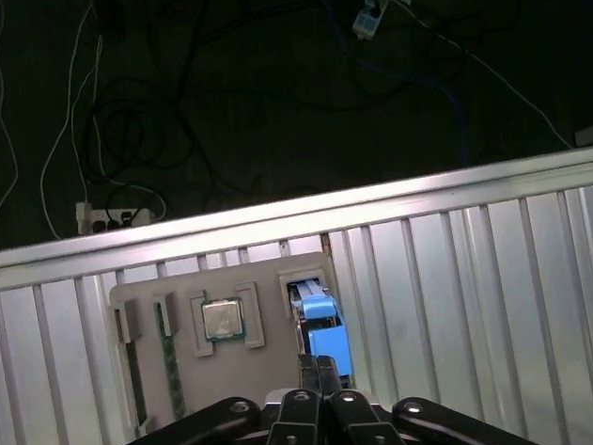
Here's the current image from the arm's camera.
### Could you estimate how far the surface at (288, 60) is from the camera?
1200mm.

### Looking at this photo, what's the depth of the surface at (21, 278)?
349mm.

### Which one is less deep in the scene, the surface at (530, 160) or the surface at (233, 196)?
The surface at (530, 160).

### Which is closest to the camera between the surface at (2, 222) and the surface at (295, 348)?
The surface at (295, 348).

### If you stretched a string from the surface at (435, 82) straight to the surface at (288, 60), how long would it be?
483mm.

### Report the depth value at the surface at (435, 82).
1214mm.

